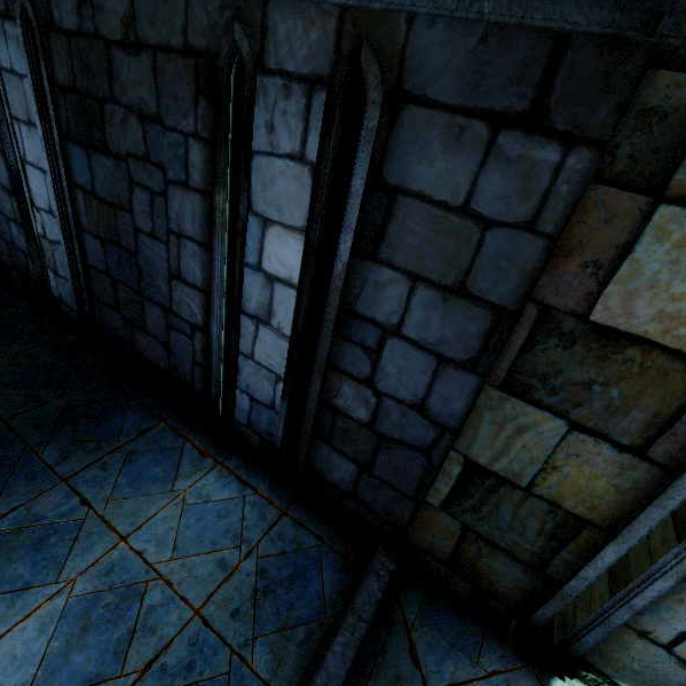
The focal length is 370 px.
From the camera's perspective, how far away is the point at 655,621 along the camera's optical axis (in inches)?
95.9

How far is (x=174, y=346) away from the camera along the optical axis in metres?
4.18

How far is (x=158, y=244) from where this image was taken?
364 centimetres

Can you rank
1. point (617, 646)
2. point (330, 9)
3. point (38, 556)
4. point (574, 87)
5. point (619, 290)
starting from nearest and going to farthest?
point (574, 87)
point (619, 290)
point (330, 9)
point (617, 646)
point (38, 556)

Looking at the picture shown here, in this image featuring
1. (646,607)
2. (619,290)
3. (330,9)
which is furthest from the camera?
(646,607)

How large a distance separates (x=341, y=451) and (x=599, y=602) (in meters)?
2.18

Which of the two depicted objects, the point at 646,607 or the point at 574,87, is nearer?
the point at 574,87

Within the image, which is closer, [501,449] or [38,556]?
[501,449]

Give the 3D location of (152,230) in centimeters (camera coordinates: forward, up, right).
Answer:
(362, 111, -188)

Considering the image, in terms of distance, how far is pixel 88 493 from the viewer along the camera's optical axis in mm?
3397

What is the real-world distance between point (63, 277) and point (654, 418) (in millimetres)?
6411

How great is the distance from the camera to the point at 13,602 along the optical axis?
2632 millimetres

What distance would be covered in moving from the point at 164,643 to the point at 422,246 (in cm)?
328

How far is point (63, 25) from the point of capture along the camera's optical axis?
10.5 feet

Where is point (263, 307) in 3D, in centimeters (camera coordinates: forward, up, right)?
(320, 31, -69)

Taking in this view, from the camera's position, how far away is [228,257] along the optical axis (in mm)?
3303

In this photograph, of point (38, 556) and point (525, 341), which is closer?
point (525, 341)

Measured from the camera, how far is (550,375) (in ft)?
7.24

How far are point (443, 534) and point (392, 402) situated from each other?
1287 mm

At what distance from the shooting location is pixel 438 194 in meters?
2.13

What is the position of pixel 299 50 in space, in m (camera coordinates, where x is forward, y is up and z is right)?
(2.23, 1.78, -0.27)

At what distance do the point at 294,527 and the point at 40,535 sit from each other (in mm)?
2105

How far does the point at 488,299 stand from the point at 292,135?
168 cm
